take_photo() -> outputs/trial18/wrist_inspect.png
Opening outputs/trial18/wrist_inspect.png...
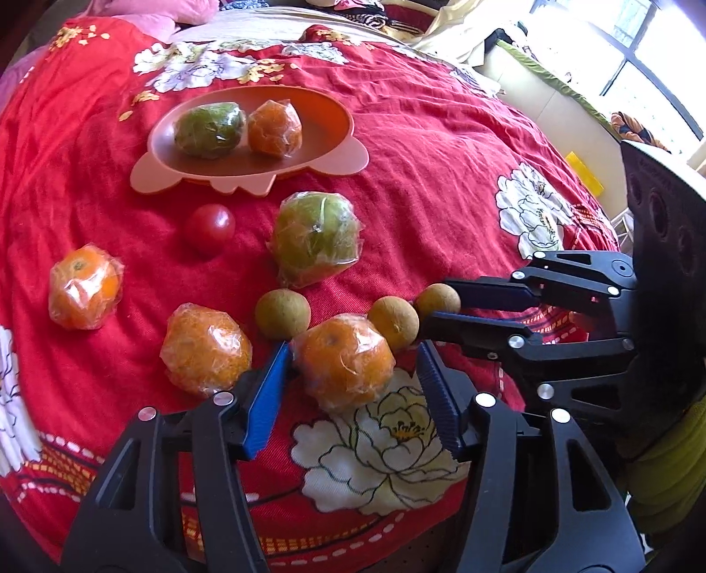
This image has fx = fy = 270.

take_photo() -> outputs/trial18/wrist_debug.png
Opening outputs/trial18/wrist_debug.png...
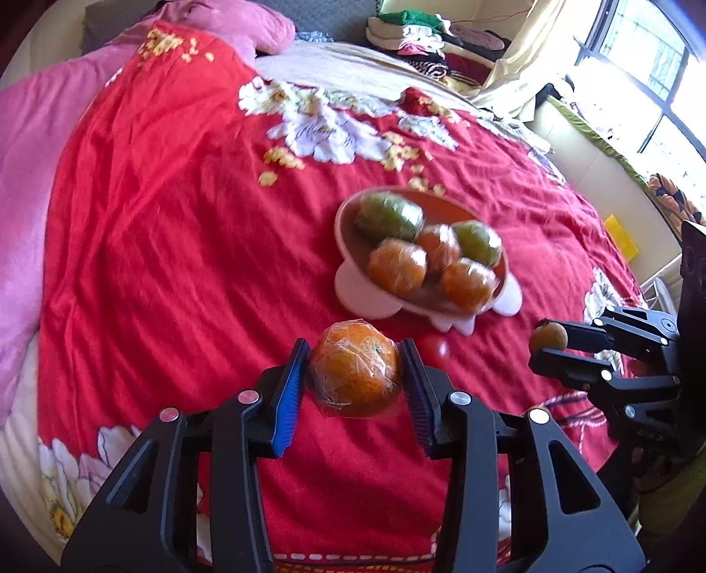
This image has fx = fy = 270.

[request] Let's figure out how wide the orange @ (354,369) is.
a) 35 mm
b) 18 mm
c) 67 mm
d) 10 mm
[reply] a) 35 mm
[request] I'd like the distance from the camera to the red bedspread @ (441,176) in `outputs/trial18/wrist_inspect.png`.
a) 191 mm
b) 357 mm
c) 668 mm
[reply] a) 191 mm
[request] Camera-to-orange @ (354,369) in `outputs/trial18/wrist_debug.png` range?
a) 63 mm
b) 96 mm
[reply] b) 96 mm
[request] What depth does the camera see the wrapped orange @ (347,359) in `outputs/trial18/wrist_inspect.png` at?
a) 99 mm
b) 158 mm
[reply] a) 99 mm
